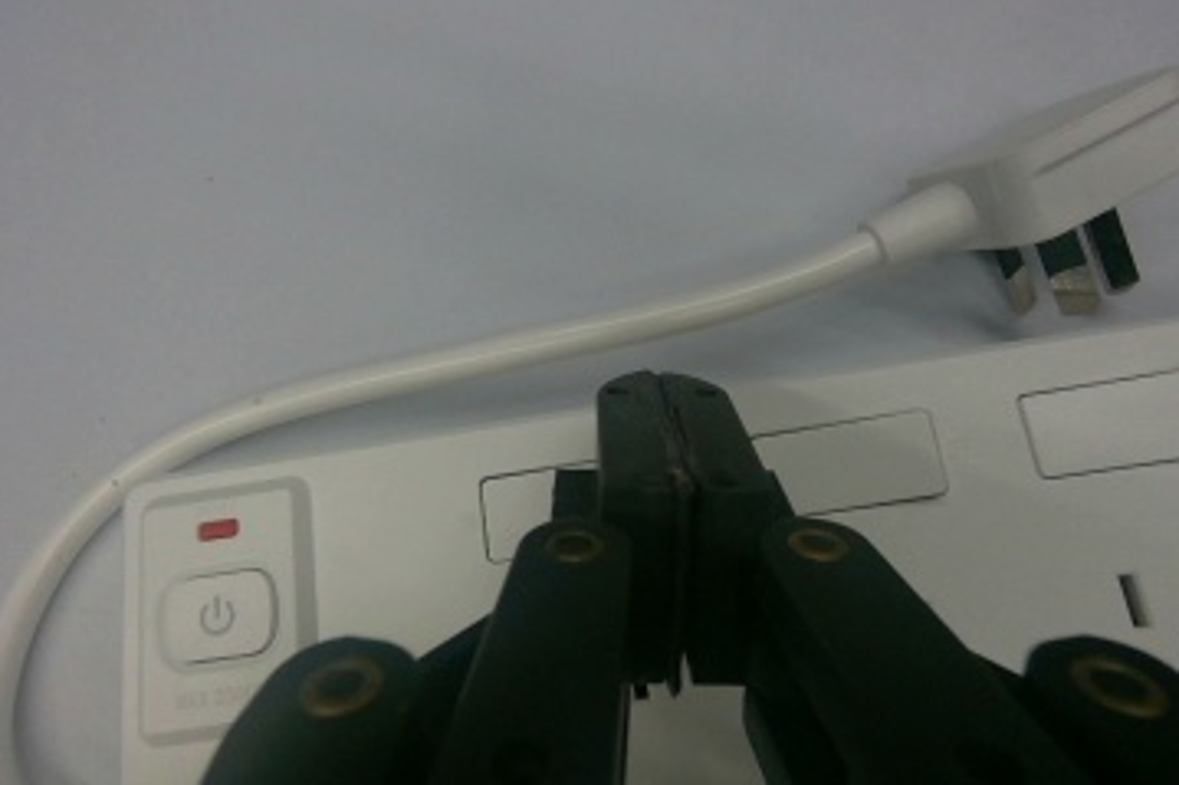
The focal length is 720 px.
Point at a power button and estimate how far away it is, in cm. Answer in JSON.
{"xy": [218, 605], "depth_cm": 11.3}
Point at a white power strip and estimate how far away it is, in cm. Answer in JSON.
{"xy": [1055, 471], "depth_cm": 10.9}
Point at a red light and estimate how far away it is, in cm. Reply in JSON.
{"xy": [218, 530], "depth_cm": 11.6}
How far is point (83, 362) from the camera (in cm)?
15.4
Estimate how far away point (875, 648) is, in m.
0.06
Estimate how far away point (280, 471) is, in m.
0.12
